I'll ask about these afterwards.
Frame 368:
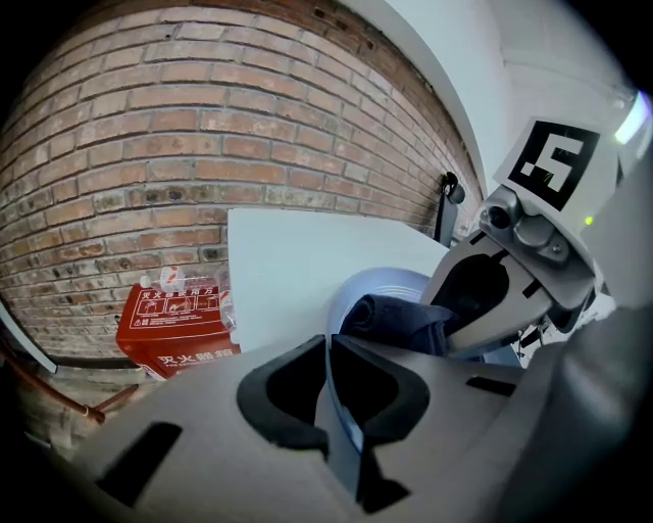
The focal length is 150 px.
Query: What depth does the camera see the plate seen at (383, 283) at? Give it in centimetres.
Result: 19.7
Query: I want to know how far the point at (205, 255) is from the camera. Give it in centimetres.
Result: 38.7
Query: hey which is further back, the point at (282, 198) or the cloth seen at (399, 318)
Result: point at (282, 198)
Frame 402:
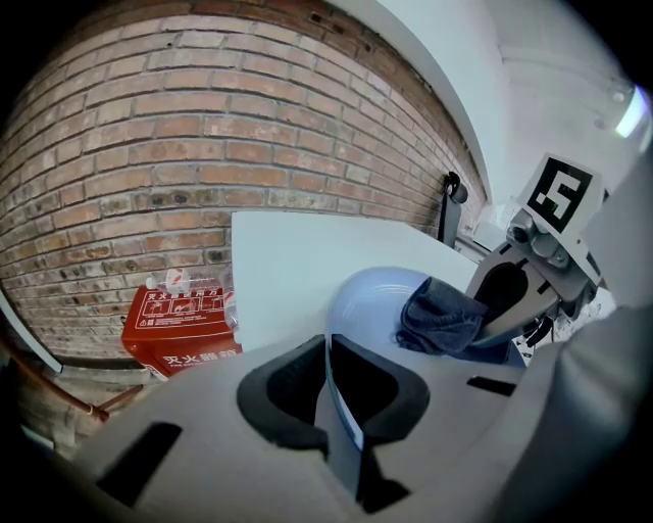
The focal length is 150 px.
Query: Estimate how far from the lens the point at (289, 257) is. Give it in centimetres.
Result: 24.5
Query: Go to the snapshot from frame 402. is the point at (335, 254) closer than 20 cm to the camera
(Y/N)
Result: N
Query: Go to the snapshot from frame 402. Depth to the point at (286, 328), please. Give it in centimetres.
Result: 14.2
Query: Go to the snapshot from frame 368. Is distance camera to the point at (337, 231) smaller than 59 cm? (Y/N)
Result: Y
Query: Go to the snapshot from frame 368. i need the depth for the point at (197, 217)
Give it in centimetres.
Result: 32.5
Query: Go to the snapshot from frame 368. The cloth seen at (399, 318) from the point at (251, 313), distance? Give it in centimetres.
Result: 13.2
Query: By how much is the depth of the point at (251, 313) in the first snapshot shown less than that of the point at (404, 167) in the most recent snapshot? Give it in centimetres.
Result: 46.1
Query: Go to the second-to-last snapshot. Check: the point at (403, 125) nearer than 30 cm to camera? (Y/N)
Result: N
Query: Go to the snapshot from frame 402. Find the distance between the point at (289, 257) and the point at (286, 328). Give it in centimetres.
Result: 12.7
